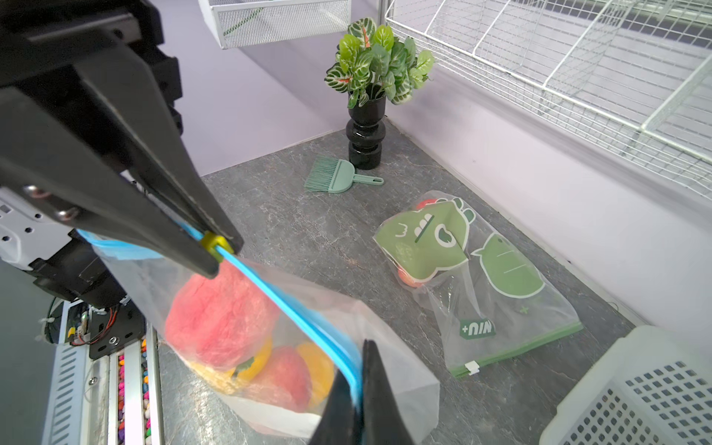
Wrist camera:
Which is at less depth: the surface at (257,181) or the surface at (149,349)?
the surface at (149,349)
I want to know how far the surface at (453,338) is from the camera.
0.331 metres
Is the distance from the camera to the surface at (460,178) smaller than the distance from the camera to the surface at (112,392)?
no
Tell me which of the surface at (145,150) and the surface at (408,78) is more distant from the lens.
the surface at (408,78)
